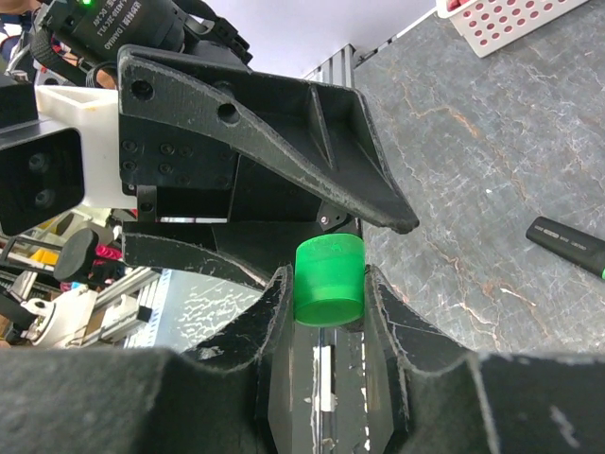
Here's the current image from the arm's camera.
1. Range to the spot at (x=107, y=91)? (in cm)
18.6 cm, roughly.
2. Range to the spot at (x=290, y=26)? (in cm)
74.5 cm, roughly.
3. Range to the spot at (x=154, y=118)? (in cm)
16.3 cm, roughly.
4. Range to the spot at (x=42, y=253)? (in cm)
348.8 cm, roughly.
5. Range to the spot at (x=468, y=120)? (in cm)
47.0 cm, roughly.
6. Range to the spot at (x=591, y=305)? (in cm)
29.6 cm, roughly.
